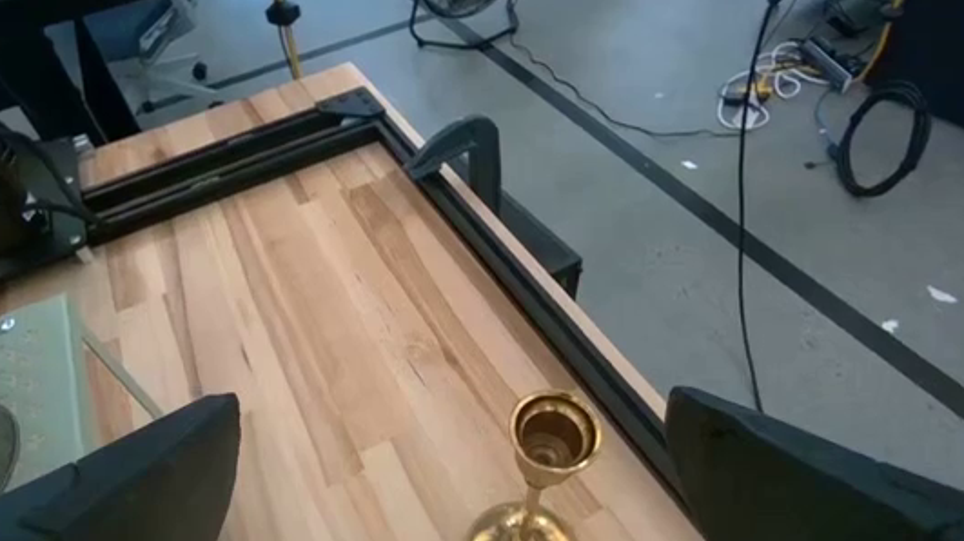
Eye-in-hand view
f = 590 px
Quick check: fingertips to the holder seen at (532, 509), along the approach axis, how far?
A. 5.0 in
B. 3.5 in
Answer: A. 5.0 in
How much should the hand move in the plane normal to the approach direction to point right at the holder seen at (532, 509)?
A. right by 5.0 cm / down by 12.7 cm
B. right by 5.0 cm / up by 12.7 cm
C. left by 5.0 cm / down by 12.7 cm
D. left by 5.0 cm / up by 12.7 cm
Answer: A. right by 5.0 cm / down by 12.7 cm
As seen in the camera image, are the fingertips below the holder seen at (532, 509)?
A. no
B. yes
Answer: A. no
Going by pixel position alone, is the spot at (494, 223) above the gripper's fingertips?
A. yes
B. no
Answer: A. yes
